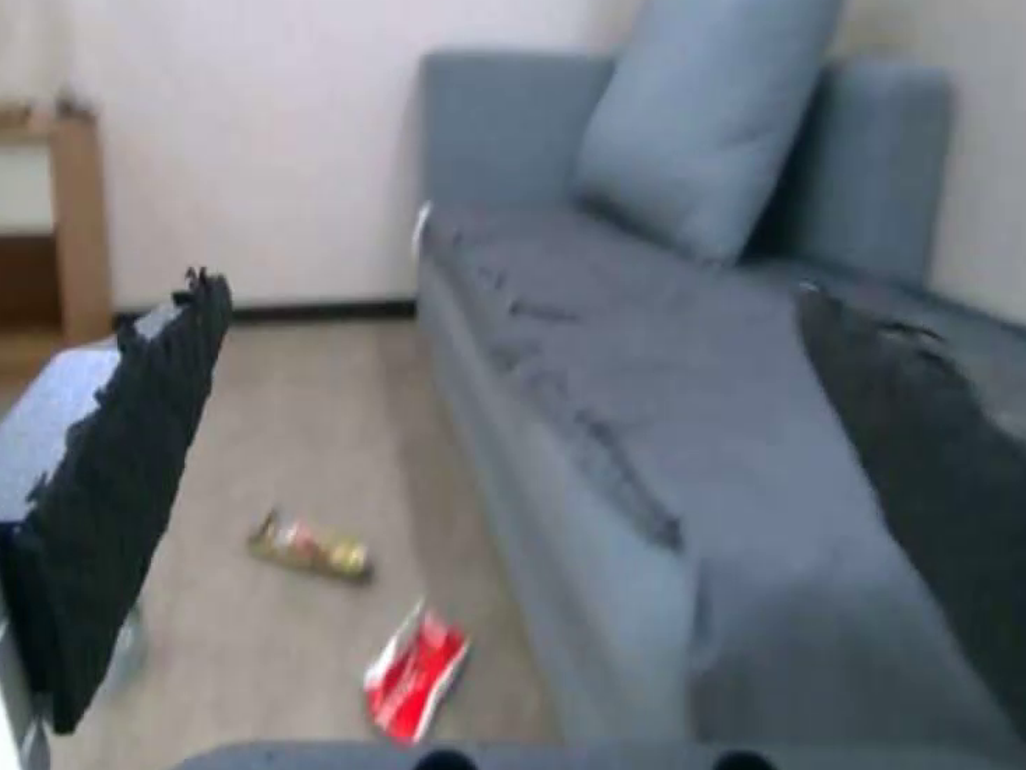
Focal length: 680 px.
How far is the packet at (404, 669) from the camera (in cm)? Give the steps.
Actual span ≈ 9.4 cm
Edge pixels: (378, 655), (446, 692)
Apparent span = √((446 - 378)² + (692 - 655)²) = 77 px
Depth = focal length · actual span / apparent span = 680 · 9.4 / 77 = 83.0 cm
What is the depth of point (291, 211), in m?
1.853
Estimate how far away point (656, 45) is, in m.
1.522
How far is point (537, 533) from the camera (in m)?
0.775
